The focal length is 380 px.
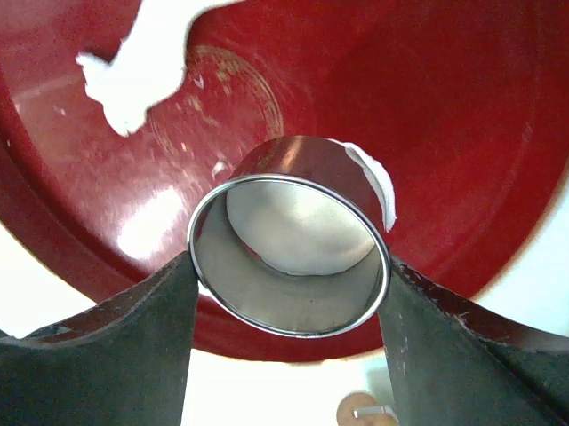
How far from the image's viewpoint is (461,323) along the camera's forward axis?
7.9 centimetres

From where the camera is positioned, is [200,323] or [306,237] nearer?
[306,237]

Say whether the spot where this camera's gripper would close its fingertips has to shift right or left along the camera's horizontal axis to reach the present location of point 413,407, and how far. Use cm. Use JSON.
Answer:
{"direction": "right", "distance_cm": 3.3}

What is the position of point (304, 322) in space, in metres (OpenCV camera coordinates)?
(0.008, 0.042, 0.148)

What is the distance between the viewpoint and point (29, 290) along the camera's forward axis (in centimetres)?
31.0

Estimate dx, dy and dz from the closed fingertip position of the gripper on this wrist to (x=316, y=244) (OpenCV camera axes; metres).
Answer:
(0.012, -0.005, 0.010)

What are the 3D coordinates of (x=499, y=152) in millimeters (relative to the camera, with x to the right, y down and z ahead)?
(93, -26, 163)

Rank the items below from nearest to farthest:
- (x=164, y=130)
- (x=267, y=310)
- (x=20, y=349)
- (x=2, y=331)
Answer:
(x=20, y=349), (x=267, y=310), (x=164, y=130), (x=2, y=331)

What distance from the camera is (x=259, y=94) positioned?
0.175m

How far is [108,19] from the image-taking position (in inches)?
6.86

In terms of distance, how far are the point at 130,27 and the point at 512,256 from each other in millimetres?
198

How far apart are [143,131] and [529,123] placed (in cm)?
18.0

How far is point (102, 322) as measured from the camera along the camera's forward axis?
0.261 feet

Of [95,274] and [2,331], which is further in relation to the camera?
[2,331]

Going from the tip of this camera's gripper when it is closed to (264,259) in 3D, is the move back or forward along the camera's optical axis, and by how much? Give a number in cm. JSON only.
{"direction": "forward", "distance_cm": 2.1}

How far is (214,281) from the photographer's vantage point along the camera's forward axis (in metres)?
0.146

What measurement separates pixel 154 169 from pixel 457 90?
6.15 inches

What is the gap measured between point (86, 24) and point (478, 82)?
0.576ft

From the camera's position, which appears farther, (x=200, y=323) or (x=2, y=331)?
(x=2, y=331)

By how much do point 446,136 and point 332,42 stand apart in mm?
63

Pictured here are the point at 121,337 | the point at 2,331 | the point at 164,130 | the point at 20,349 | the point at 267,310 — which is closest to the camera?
the point at 20,349

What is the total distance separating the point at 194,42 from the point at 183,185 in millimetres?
76

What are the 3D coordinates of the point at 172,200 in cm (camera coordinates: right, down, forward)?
(-6.4, -0.7, 22.0)

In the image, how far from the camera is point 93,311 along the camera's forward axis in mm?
88

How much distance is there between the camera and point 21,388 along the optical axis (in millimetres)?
53

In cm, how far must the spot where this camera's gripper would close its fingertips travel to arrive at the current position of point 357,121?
7.0

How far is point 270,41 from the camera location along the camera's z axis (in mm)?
162
